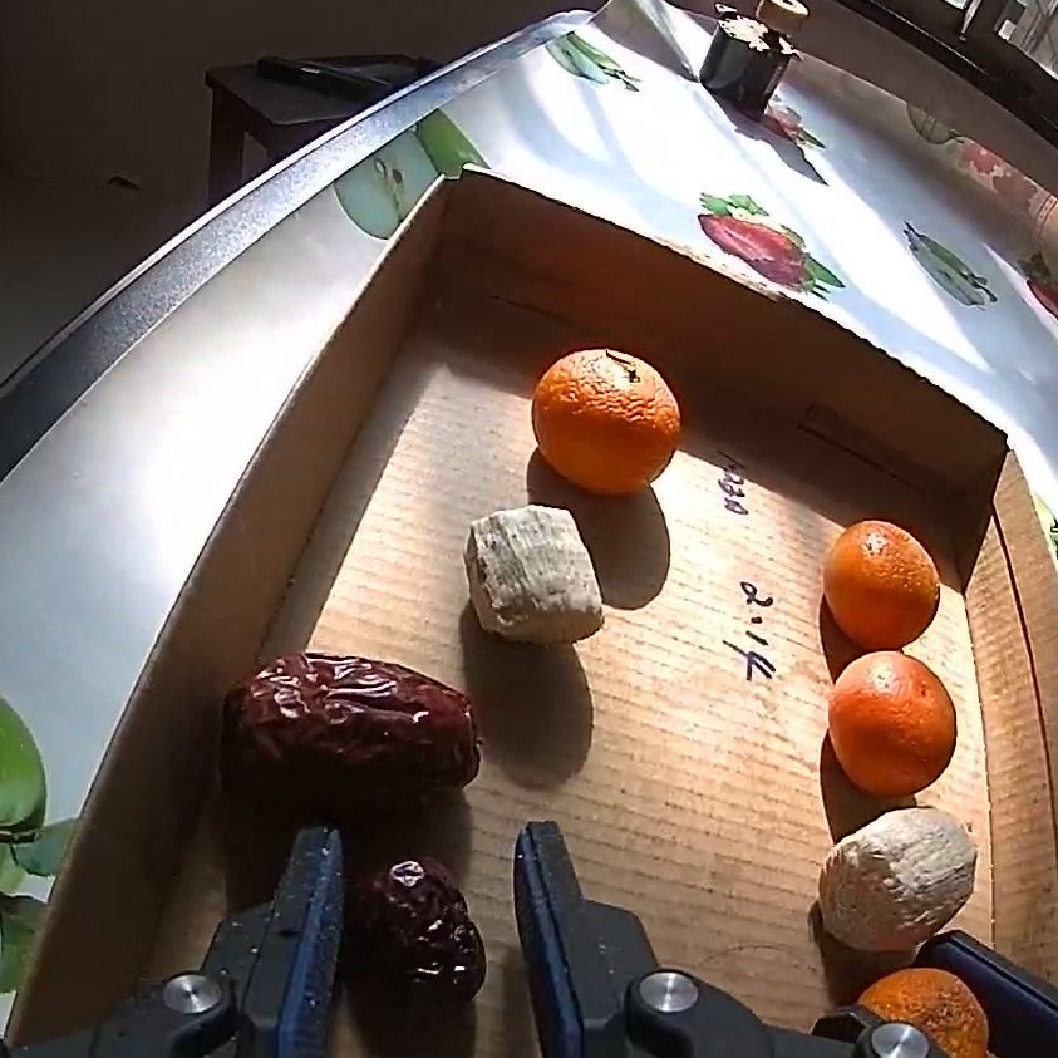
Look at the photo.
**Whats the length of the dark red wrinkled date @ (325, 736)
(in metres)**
~0.041 metres

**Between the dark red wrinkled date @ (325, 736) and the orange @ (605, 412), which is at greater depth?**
the orange

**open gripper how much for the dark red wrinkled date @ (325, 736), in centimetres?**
~2.6 centimetres

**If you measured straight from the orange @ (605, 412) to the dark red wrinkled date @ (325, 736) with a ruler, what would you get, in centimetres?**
~9.6 centimetres

